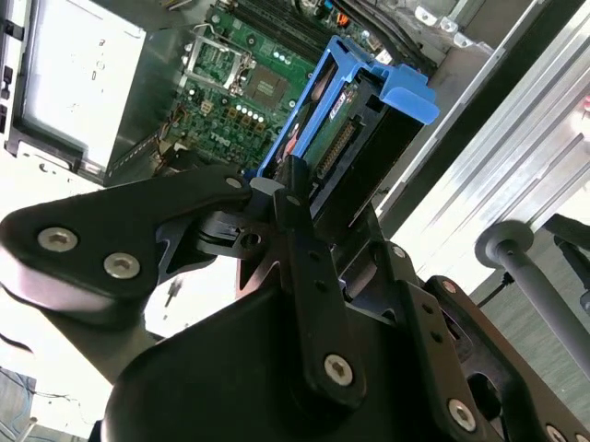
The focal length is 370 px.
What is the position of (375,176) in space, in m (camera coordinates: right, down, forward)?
(0.030, -0.016, 0.136)

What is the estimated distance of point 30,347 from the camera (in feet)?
0.229

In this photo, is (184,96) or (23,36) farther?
(184,96)

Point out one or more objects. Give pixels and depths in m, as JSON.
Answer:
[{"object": "disk", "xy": [346, 102], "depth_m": 0.140}]

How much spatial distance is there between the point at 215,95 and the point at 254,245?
36.0 cm

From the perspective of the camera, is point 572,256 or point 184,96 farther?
point 572,256

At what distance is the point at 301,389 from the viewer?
0.062 meters

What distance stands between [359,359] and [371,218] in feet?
0.261

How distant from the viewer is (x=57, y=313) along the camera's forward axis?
6.6cm

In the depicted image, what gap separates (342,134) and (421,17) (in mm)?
184

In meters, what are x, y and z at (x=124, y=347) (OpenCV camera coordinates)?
(-0.031, 0.024, 0.067)

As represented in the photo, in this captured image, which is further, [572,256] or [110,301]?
[572,256]

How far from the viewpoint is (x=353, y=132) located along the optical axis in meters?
0.132

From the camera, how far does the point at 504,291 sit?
1.691 meters

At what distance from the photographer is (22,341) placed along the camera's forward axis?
0.070 m

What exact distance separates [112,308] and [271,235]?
0.166 ft

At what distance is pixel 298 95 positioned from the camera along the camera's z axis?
0.424 meters

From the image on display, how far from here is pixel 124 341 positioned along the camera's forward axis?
2.67 inches
